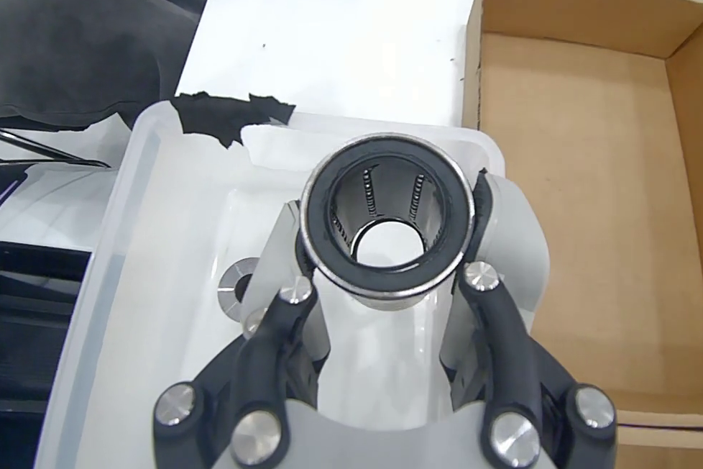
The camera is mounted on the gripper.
Prompt: Assuming x increases rightward, does the tray at (97, 268) have a smaller x-coordinate than the image's centre pixel?
Response: yes

Prompt: If this photo were flipped top-to-bottom, on which side of centre would the tray at (97, 268) be: left or right?
Response: left

